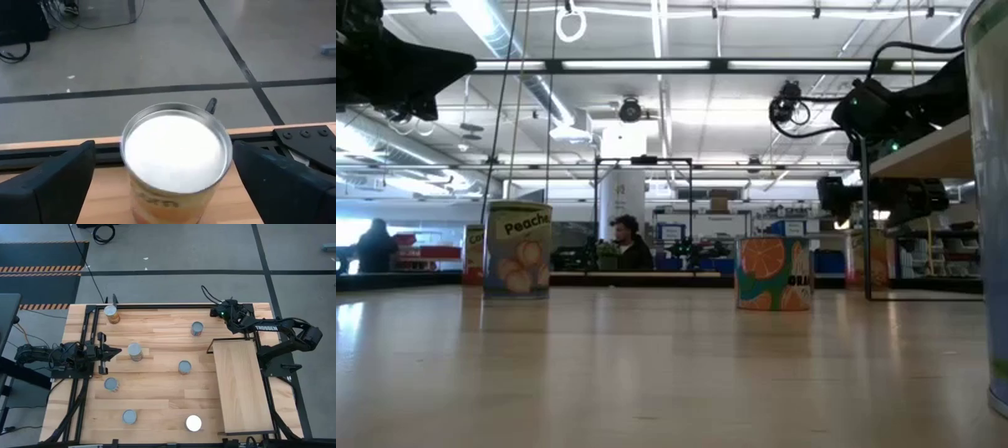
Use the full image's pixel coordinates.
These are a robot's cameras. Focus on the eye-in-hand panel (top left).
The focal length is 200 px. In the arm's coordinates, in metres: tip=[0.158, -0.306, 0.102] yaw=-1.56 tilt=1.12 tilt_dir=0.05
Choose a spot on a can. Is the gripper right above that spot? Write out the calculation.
Can: pixel (175, 155)
Spot straight below the gripper: (167, 164)
Gap right in the image ≈ 0.005 m
Gap up in the image ≈ 0.006 m
Image right, in the arm's axes = (cos(yaw), sin(yaw)) = (cos(-1.56), sin(-1.56)) = (0.011, -1.000)
Image up, in the arm's axes = (-sin(yaw), cos(yaw)) = (1.000, 0.011)
Move = gap right × image right + gap up × image up = 0.005 × (0.011, -1.000) + 0.006 × (1.000, 0.011) = (0.006, -0.005) m
New position = tip + move = (0.158, -0.306) + (0.006, -0.005) = (0.164, -0.311) m
Distance to move = √(0.006² + (-0.005)²) = 0.008 m
Lined up (within 0.02 m)? 0.008 < 0.02, so yes
